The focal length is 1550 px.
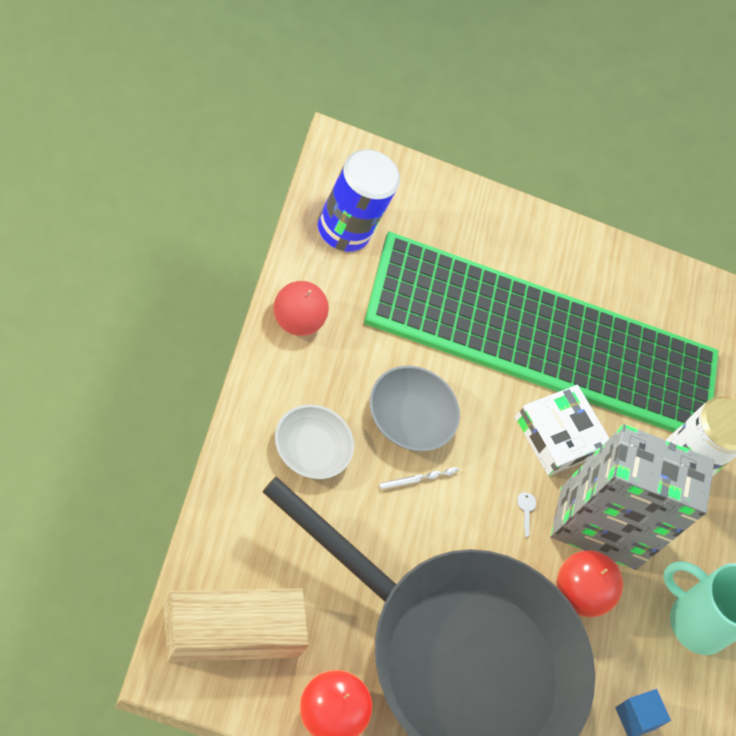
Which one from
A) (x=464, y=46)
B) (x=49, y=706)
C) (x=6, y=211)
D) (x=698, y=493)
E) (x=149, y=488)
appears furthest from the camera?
(x=464, y=46)

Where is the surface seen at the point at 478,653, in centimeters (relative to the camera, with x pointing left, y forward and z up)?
(-11.6, 162.9, -30.1)

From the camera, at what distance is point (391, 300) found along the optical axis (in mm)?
1789

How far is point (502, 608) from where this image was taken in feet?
5.452

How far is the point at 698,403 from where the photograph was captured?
1.848m

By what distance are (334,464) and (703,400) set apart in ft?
1.557

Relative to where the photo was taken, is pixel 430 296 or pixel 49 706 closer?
pixel 430 296

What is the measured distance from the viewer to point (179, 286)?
2502 mm

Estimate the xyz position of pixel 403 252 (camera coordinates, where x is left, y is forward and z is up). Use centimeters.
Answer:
(-4.2, 182.7, 13.6)

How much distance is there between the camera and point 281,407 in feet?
5.584

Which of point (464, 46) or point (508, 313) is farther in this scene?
point (464, 46)

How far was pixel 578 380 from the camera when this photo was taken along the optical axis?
1.813 m

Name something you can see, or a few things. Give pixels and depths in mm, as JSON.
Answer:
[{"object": "keyboard", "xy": [539, 334], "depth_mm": 1827}, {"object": "can", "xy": [358, 200], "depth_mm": 1729}]

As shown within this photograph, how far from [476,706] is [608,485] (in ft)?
0.873

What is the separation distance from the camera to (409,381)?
1.750 m

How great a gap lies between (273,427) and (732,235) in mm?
1478

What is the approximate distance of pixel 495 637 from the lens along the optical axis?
5.393 feet

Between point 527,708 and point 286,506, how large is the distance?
0.331 meters
